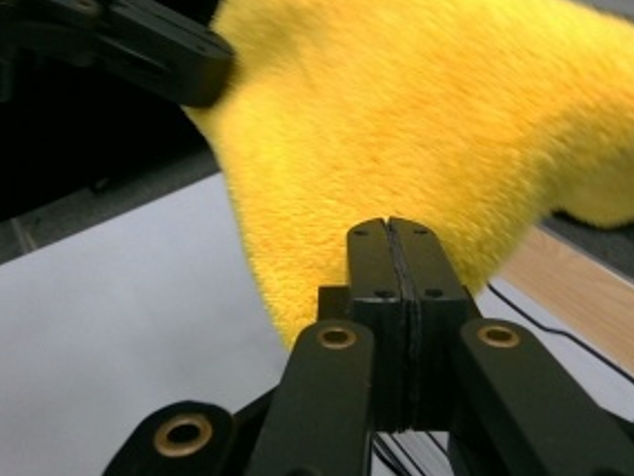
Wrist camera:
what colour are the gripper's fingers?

black, with brass-coloured rings

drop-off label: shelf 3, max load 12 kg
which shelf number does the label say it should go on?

shelf 3

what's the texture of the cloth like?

soft and fuzzy

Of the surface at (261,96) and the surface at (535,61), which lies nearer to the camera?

the surface at (535,61)

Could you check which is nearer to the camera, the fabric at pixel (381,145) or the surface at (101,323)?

the fabric at pixel (381,145)

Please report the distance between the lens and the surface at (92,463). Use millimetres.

323 millimetres

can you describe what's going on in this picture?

a black gripper with its jaws closed is in the foreground, in front of a fuzzy yellow cloth that hangs over a pale grey surface. another dark robotic-looking part touches the cloth at the upper left. some black cables and a strip of light wood show on the right.

